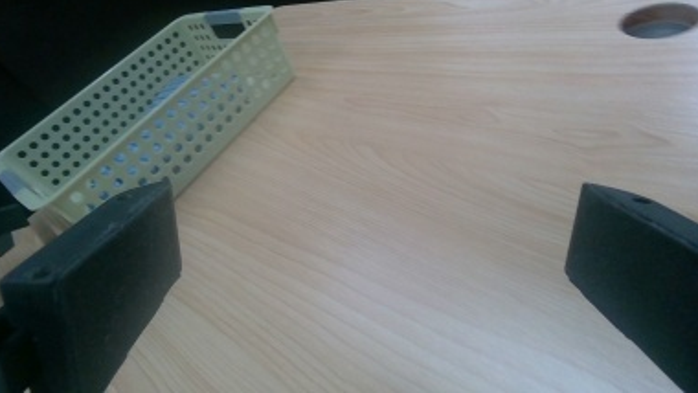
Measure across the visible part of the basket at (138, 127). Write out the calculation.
Actual size ≈ 27.5 cm
Edges: (36, 212), (276, 32)
Size in pixels = sqrt((276 - 36)^2 + (212 - 32)^2) = 300 px
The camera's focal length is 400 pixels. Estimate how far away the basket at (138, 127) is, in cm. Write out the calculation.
Distance = focal length * actual size / size in pixels = 400 * 27.5 / 300 = 36.7 cm
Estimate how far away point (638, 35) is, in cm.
30.5
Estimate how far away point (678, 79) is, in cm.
26.1
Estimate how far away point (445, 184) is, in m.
0.276
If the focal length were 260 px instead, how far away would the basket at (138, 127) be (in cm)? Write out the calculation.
Distance = focal length * actual size / size in pixels = 260 * 27.5 / 300 = 23.8 cm
